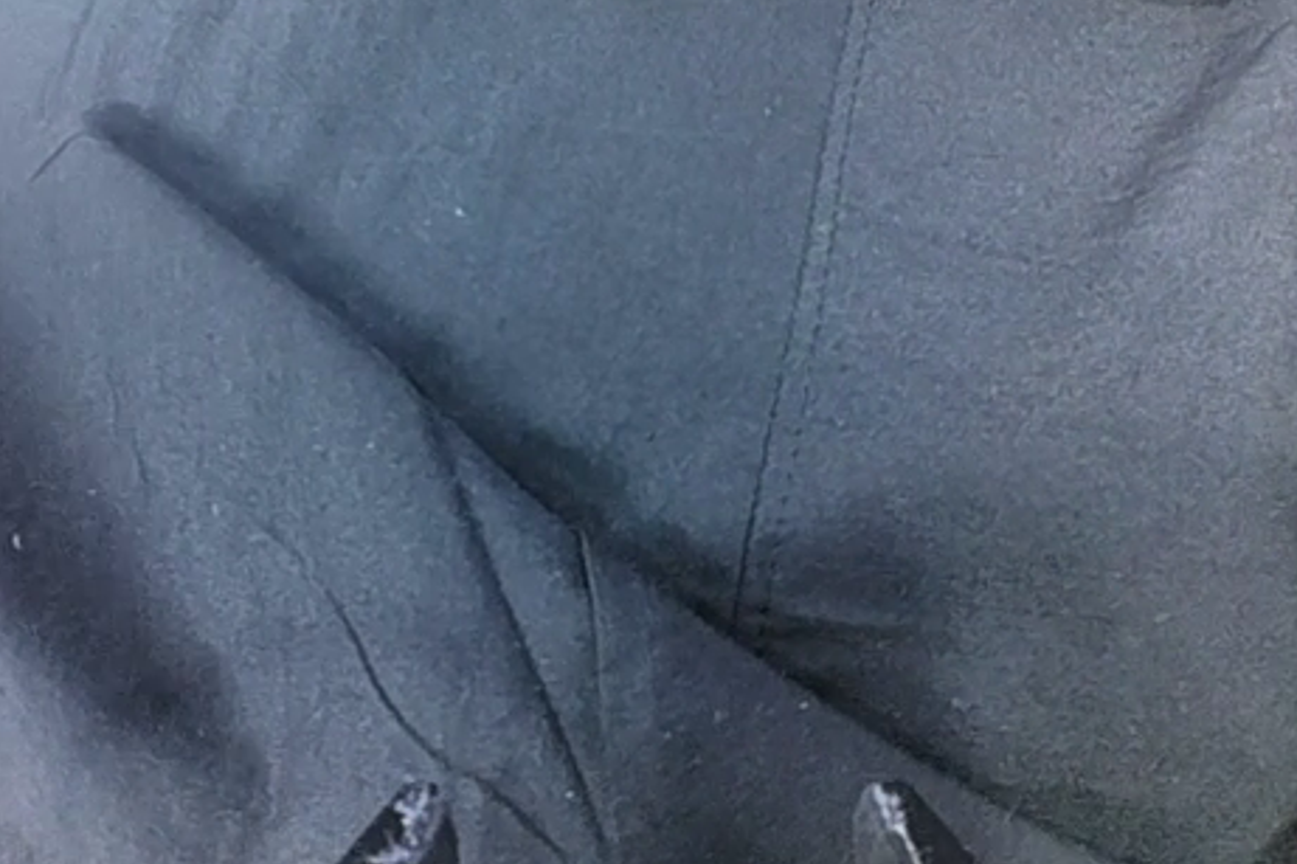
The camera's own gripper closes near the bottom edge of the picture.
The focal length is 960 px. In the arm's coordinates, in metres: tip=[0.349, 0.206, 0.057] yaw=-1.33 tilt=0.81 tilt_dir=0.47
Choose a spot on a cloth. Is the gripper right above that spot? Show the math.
Cloth: at (620, 344)
Going straight down, the gripper lands at: (702, 804)
Error right in the picture: about -0.013 m
Error up in the picture: about 0.071 m
Picture right, in the arm's axes = (cos(yaw), sin(yaw)) = (cos(-1.33), sin(-1.33)) = (0.238, -0.971)
Picture up, in the arm's axes = (-sin(yaw), cos(yaw)) = (0.971, 0.238)
Move = error right * picture right + error up * picture up = -0.013 * (0.238, -0.971) + 0.071 * (0.971, 0.238) = (0.066, 0.030) m
New position = tip + move = (0.349, 0.206) + (0.066, 0.030) = (0.415, 0.236) m
Length of the move = sqrt(0.066^2 + 0.030^2) = 0.072 m
Lined up (within 0.02 m)? 0.072 >= 0.02, so no
